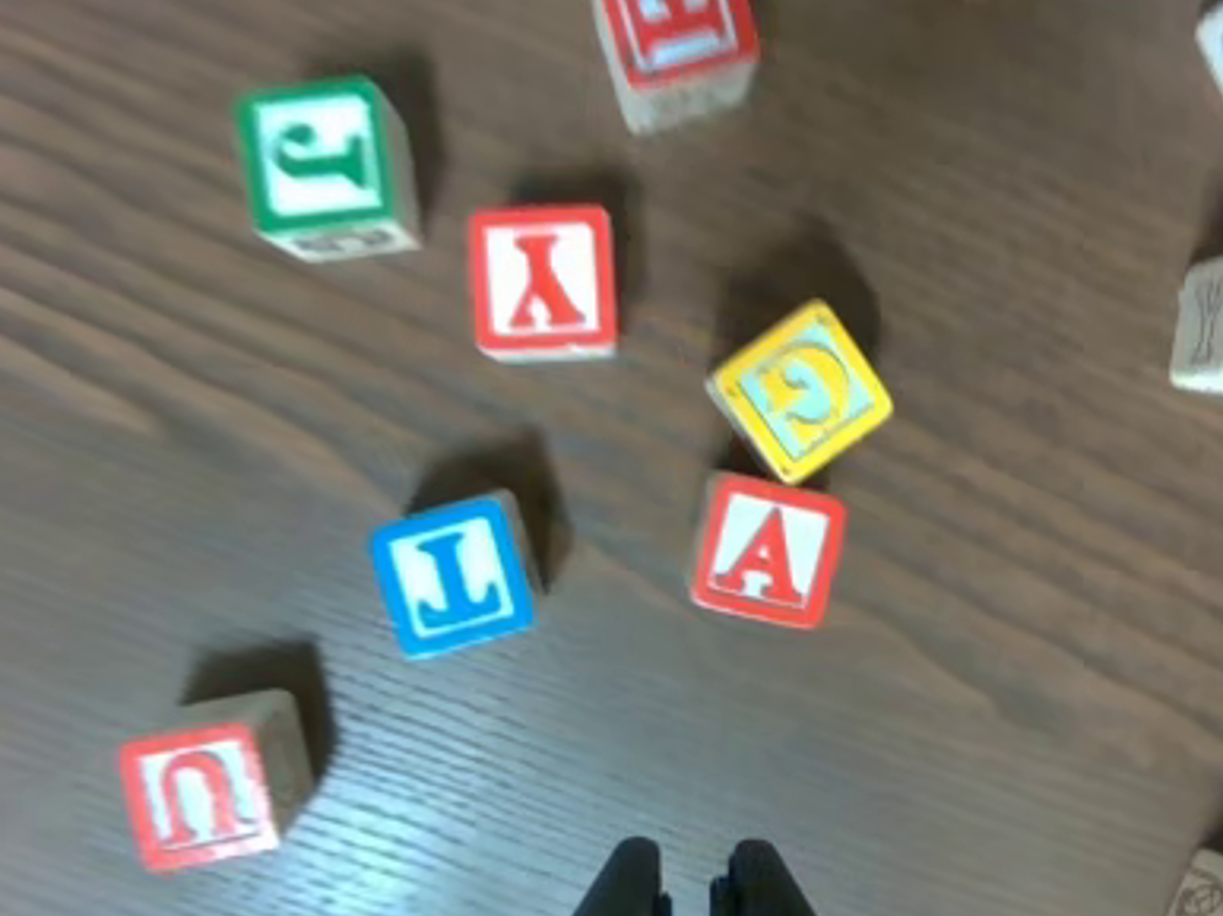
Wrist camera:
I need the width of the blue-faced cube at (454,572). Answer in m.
approx. 0.032 m
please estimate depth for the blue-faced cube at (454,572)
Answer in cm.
approx. 22.7 cm
